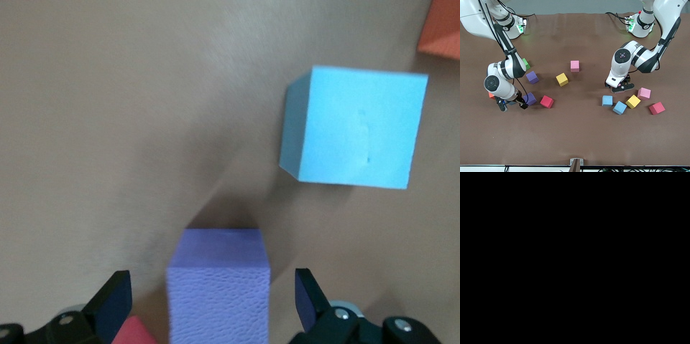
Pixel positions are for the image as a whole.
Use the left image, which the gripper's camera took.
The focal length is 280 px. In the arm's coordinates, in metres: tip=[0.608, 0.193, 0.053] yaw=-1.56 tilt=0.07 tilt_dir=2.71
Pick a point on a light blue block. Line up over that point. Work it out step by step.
Light blue block: at (352, 128)
Spot straight below the gripper: (213, 274)
Offset right in the picture ≈ 0.076 m
Offset up in the picture ≈ 0.084 m
Picture right, in the arm's axes = (cos(yaw), sin(yaw)) = (cos(-1.56), sin(-1.56)) = (0.011, -1.000)
Picture up, in the arm's axes = (-sin(yaw), cos(yaw)) = (1.000, 0.011)
Move = offset right × picture right + offset up × picture up = 0.076 × (0.011, -1.000) + 0.084 × (1.000, 0.011) = (0.085, -0.075) m
Target = tip + move = (0.608, 0.193) + (0.085, -0.075) = (0.693, 0.118) m
Distance to move = √(0.085² + (-0.075)²) = 0.113 m
Lined up to begin with (within 0.02 m)? 0.113 ≥ 0.02, so no
